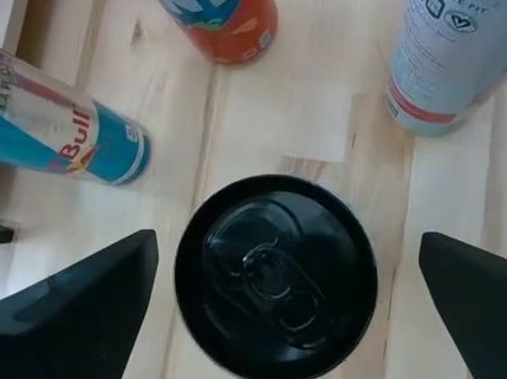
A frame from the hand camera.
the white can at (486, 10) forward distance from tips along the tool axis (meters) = 0.03
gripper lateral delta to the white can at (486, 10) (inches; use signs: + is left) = -2
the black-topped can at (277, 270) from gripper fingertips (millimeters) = 11
